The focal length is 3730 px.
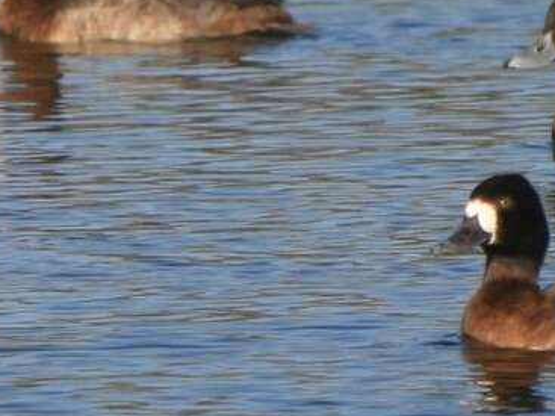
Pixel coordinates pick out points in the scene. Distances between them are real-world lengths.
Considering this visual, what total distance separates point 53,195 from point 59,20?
7.84m

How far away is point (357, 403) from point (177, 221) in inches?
183

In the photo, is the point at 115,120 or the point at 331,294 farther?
the point at 115,120

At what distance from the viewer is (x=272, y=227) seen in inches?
762

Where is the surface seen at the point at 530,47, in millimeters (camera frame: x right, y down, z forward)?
(1618, -1029, 24033)

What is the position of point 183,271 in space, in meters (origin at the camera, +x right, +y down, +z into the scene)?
(-0.45, 0.31, 18.07)

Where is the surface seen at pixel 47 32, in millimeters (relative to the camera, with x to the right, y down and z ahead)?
(-1733, -1324, 28110)

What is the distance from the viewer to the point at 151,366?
15.7 metres

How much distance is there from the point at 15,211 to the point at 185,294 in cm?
271

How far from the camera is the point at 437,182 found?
20831 mm

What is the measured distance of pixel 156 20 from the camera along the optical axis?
91.4ft

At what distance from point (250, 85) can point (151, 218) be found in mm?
5842

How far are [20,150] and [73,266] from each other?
4.17 m

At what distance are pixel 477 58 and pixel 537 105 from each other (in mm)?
1326

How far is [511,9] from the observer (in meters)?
27.9

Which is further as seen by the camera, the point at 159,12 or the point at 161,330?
the point at 159,12

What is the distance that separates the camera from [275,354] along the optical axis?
16.0 metres

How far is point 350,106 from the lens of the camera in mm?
23950

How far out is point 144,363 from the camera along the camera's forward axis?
15795 millimetres

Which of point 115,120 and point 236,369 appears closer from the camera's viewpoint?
point 236,369

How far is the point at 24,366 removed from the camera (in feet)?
51.6
